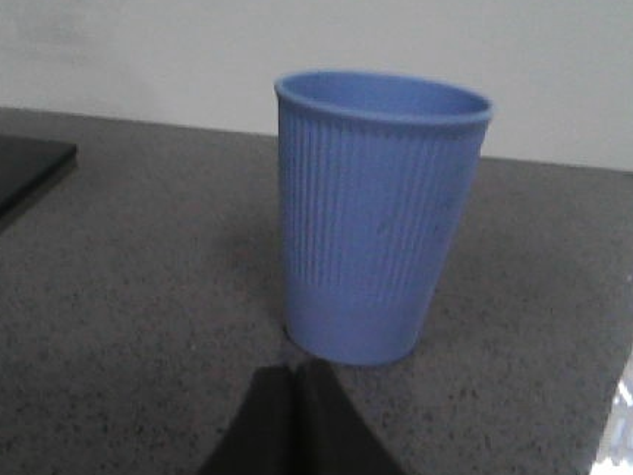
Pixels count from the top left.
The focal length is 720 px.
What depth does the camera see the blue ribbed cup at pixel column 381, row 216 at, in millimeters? 243 mm
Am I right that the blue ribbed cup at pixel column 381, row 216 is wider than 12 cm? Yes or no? no
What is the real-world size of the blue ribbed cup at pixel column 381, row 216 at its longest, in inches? 4.6 in
